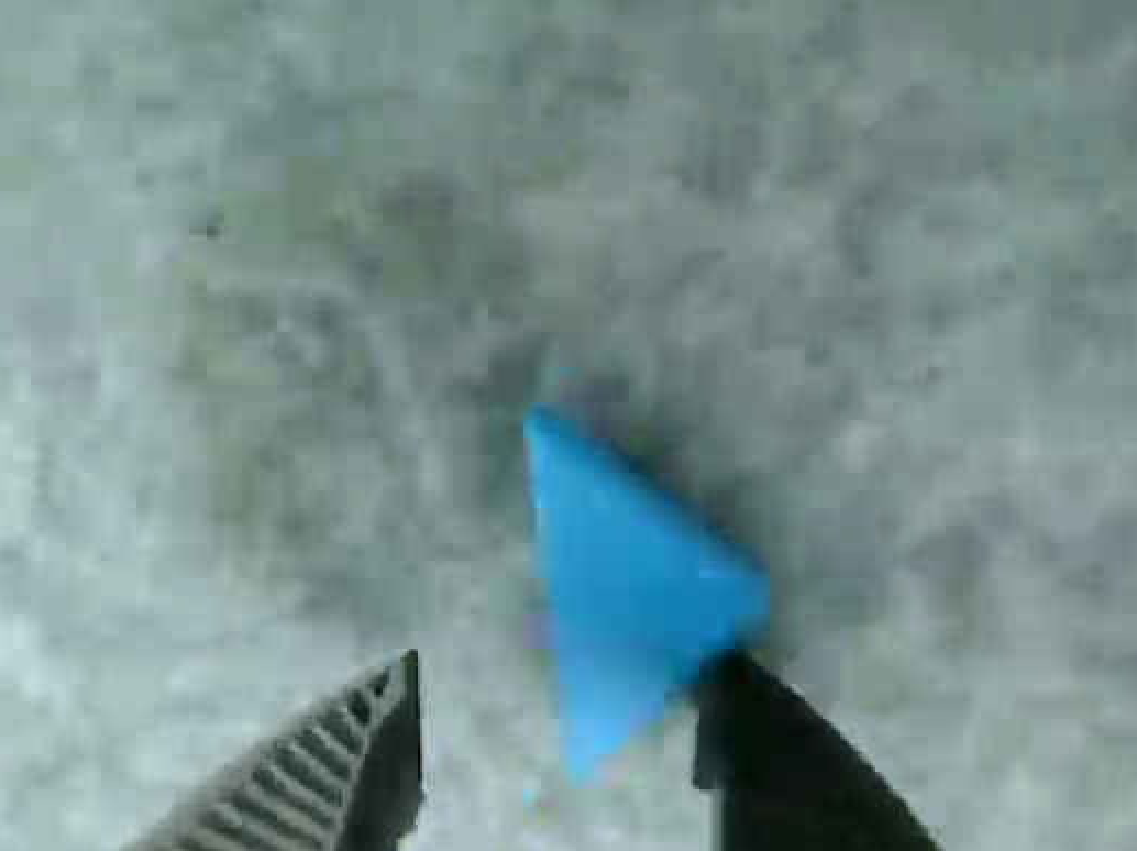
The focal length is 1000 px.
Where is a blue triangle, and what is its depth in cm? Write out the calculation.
Location: (632, 588)
Edges: (545, 594), (761, 566)
Size in pixels = sqrt((761 - 545)^2 + (594 - 566)^2) = 218 px
Physical size: about 2.3 cm
Depth = focal length * physical size / size in pixels = 1000 * 2.3 / 218 = 10.6 cm
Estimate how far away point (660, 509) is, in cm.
10.5
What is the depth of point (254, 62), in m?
0.100
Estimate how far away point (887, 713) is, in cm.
11.0
